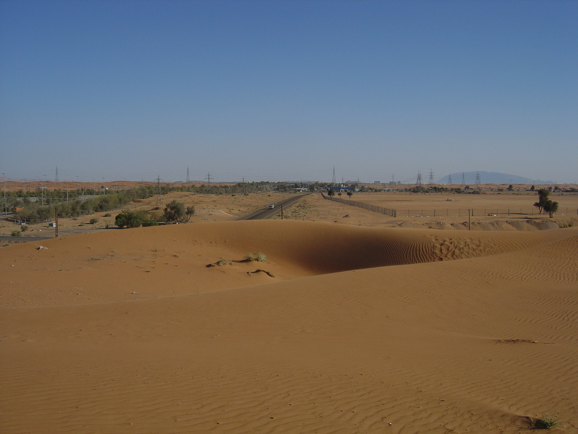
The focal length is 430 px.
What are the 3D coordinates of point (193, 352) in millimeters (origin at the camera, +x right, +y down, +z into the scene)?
(-2011, 2866, 8984)

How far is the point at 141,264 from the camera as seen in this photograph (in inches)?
936

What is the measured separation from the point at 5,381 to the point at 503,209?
82.7 m

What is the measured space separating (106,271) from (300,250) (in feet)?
46.3

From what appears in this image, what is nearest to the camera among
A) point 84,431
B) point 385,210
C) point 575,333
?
point 84,431

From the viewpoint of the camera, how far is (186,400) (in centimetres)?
627

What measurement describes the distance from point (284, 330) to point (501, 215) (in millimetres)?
58229

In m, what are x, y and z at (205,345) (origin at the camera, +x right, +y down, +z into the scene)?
(-1.91, 2.95, 9.77)

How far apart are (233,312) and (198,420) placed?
26.0 feet

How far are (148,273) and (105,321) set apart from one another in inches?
400

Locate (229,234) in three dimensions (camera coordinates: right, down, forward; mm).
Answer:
(-4783, 1402, 33906)

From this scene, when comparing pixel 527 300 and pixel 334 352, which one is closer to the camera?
pixel 334 352

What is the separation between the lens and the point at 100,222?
59.3m

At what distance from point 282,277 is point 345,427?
20215 mm

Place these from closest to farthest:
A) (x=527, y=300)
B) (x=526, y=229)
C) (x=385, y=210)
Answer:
1. (x=527, y=300)
2. (x=526, y=229)
3. (x=385, y=210)

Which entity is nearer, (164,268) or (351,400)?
(351,400)

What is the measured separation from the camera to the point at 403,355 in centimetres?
916

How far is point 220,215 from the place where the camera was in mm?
67062

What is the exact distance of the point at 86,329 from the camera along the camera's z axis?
11133 mm

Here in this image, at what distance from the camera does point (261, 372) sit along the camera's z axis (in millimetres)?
7590

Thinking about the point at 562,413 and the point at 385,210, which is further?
the point at 385,210

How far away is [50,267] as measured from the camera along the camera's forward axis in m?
21.4

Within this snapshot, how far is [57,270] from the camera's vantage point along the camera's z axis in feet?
68.1
